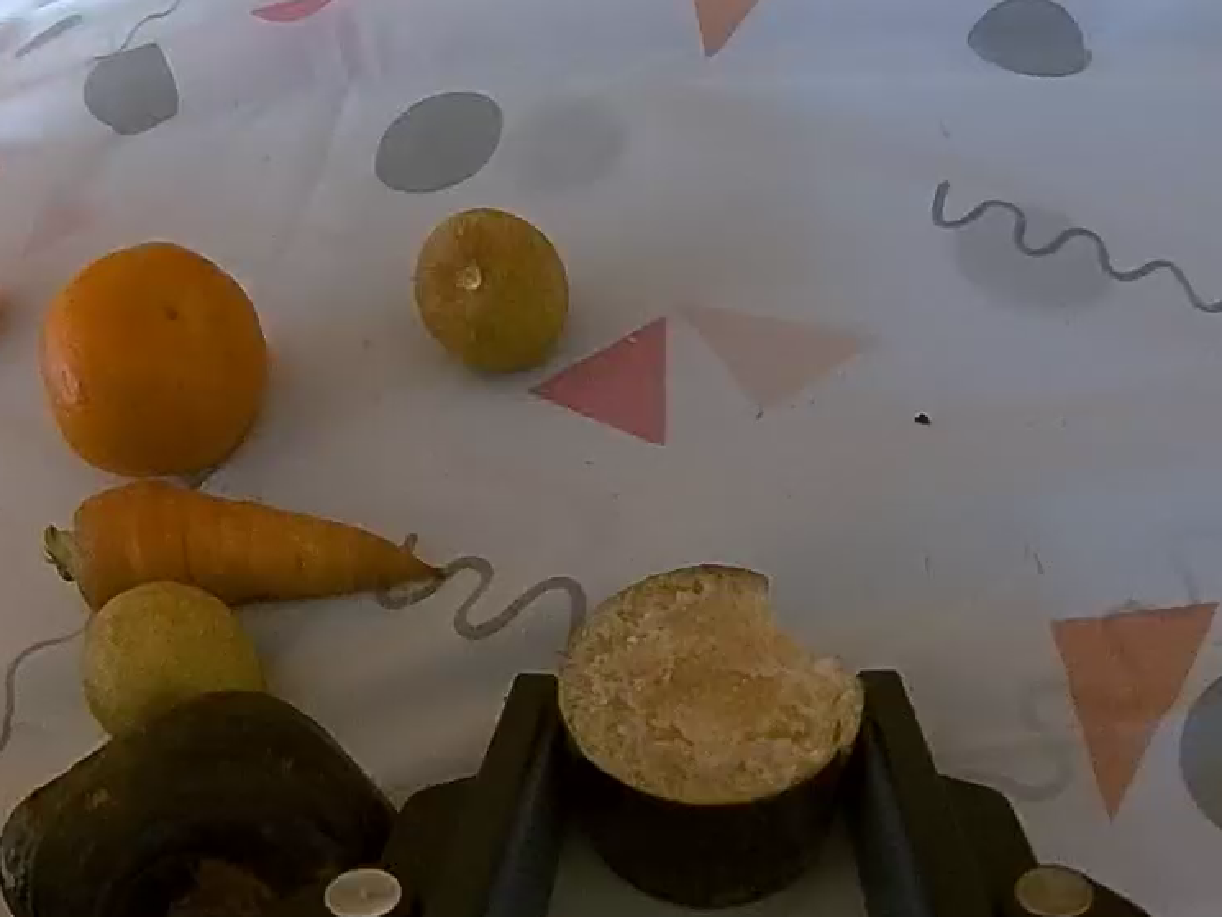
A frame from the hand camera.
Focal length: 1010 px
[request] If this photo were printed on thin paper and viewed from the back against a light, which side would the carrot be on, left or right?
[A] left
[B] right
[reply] [B]
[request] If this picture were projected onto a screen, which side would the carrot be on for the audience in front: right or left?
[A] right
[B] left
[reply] [B]
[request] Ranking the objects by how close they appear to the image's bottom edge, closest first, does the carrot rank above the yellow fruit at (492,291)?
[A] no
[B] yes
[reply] [B]
